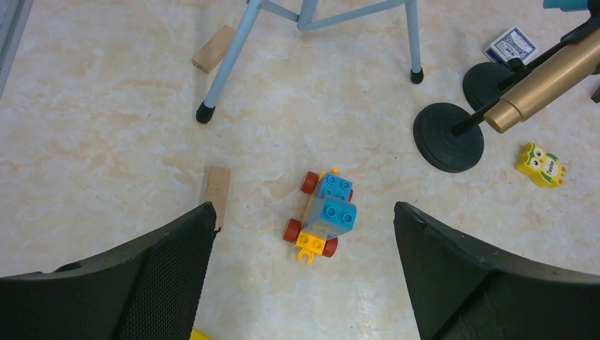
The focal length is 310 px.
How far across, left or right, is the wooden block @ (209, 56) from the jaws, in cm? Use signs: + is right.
-13.0
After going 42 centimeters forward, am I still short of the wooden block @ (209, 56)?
no
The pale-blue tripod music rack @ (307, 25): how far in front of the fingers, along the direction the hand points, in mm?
344
